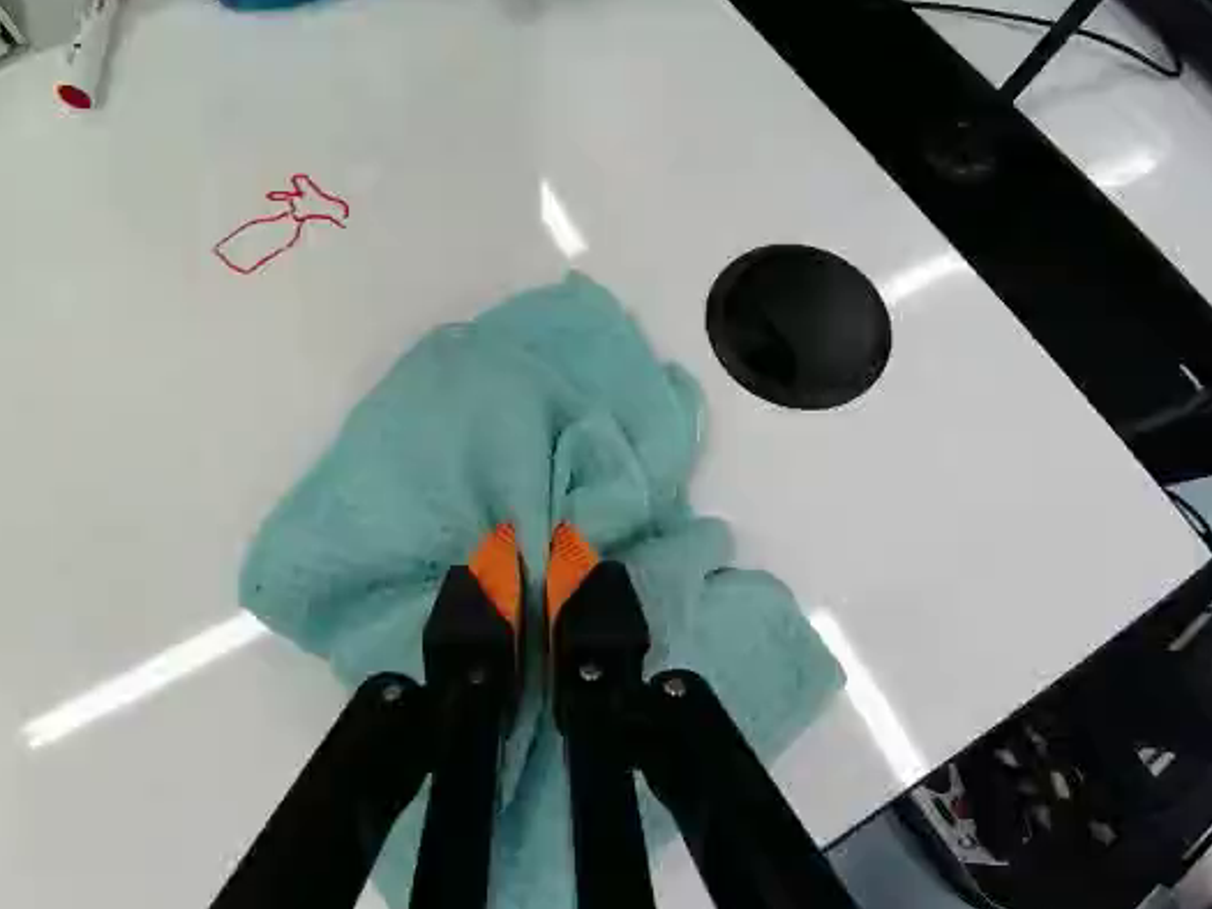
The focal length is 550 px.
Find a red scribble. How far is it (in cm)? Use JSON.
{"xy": [287, 218], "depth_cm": 29.3}
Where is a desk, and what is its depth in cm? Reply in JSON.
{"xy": [33, 409], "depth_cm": 26.1}
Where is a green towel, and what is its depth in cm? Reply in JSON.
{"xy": [472, 418], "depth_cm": 21.8}
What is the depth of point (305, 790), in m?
0.10
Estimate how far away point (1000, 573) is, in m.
0.24
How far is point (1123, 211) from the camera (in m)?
0.28
